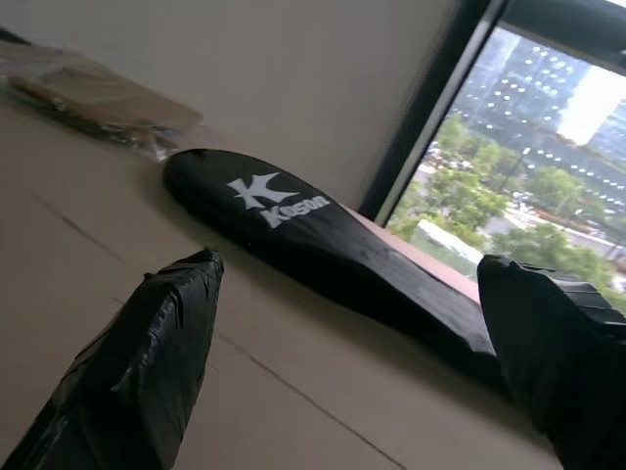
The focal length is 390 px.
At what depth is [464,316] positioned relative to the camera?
0.379 metres

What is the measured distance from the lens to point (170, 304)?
7.0cm

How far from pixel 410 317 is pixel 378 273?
0.052m

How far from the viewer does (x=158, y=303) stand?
6.9 centimetres

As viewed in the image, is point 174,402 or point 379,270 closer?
point 174,402

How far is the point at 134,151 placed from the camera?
52.8cm

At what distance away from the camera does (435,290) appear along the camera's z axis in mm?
404

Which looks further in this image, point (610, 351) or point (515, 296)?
point (515, 296)

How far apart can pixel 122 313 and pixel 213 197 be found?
1.159ft

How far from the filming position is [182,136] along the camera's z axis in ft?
2.046

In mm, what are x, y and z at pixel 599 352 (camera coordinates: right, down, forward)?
(47, 19, 63)

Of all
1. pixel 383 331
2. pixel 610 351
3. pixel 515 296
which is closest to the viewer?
pixel 610 351

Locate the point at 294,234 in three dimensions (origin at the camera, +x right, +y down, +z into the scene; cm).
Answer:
(-1.4, 0.0, 39.0)

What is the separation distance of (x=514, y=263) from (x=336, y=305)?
12.52 inches

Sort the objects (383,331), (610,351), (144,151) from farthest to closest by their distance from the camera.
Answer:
(144,151), (383,331), (610,351)

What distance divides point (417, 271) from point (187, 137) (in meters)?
0.431

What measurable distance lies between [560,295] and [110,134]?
1.817ft

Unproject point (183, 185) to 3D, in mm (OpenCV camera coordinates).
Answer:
(-139, -54, 426)

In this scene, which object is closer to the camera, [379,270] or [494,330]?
[494,330]

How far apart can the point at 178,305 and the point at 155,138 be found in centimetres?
54.3

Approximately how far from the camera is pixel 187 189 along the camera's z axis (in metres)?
0.423

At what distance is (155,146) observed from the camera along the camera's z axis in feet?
1.791

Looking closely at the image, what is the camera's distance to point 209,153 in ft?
1.633
